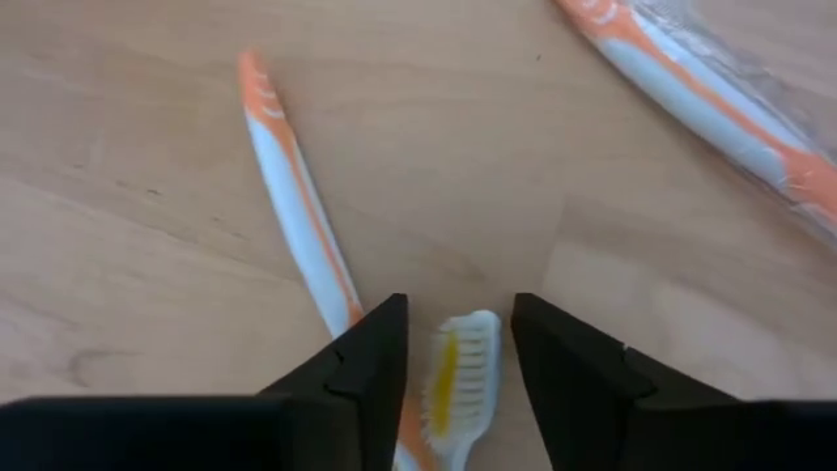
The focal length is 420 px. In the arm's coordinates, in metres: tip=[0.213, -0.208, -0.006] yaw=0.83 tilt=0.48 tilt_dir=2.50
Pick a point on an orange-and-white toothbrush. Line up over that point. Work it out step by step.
Orange-and-white toothbrush: pixel (756, 136)
Spot straight below the gripper: (460, 308)
Gap right in the image ≈ 0.070 m
Gap up in the image ≈ 0.041 m
Image right, in the arm's axes = (cos(yaw), sin(yaw)) = (cos(0.83), sin(0.83)) = (0.675, 0.738)
Image up, in the arm's axes = (-sin(yaw), cos(yaw)) = (-0.738, 0.675)
Move = gap right × image right + gap up × image up = 0.070 × (0.675, 0.738) + 0.041 × (-0.738, 0.675) = (0.017, 0.079) m
Target = tip + move = (0.213, -0.208) + (0.017, 0.079) = (0.230, -0.129) m
Length of the move = √(0.017² + 0.079²) = 0.081 m
Already lined up (within 0.02 m)? 0.081 ≥ 0.02, so no
